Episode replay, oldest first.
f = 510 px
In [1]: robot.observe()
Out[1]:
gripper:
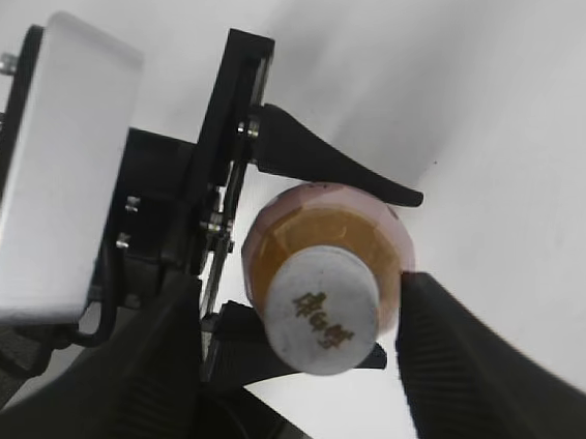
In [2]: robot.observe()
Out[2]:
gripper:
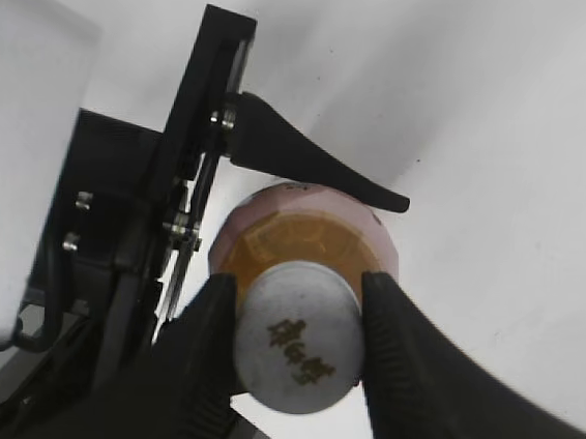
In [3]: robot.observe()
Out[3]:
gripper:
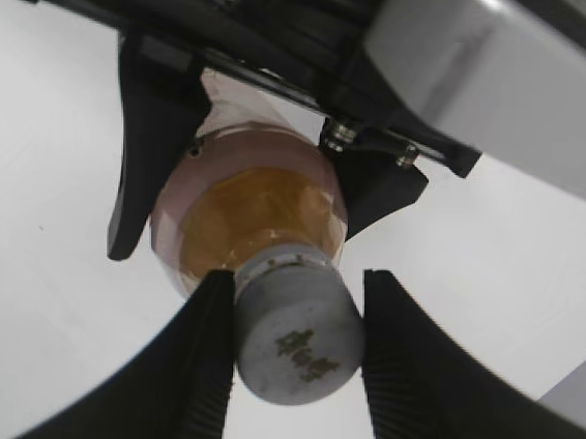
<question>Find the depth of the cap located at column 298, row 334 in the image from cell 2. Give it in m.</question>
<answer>It's roughly 0.108 m from the lens.</answer>
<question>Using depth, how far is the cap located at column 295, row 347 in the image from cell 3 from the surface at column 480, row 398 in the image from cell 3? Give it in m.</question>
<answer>Estimated: 0.044 m.</answer>
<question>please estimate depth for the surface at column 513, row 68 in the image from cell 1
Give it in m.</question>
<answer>Depth: 0.304 m.</answer>
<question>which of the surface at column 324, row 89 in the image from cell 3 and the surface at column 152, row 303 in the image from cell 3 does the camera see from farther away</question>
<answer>The surface at column 152, row 303 in the image from cell 3 is more distant.</answer>
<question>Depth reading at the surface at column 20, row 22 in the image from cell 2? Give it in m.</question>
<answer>That's 0.093 m.</answer>
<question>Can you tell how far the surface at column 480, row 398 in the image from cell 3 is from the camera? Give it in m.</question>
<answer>0.071 m, roughly.</answer>
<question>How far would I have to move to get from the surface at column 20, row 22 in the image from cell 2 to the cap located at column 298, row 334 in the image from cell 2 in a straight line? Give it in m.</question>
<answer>Looks like 0.080 m.</answer>
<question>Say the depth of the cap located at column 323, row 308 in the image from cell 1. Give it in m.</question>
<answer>It's 0.124 m away.</answer>
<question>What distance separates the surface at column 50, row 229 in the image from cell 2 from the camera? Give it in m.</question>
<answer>It's roughly 0.139 m from the lens.</answer>
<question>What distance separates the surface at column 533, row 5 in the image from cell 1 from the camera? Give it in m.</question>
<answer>The camera is 0.293 m from the surface at column 533, row 5 in the image from cell 1.</answer>
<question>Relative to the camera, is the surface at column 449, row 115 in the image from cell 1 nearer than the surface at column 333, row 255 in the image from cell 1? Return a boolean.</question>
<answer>False</answer>
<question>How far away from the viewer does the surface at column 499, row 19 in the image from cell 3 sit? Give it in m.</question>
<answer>0.074 m or so.</answer>
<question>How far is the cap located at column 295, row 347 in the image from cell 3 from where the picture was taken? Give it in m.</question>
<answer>About 0.108 m from the camera.</answer>
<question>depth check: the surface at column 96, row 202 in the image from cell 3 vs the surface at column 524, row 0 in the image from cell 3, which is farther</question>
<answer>the surface at column 96, row 202 in the image from cell 3</answer>
